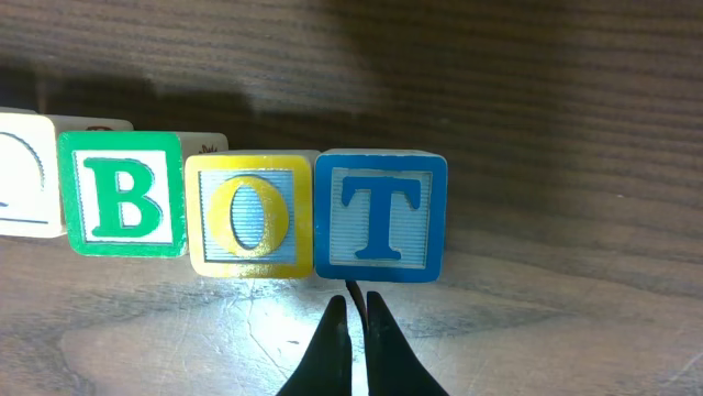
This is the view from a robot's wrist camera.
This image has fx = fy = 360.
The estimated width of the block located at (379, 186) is 0.030 m.
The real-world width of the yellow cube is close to 0.030 m.
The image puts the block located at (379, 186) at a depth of 0.081 m.
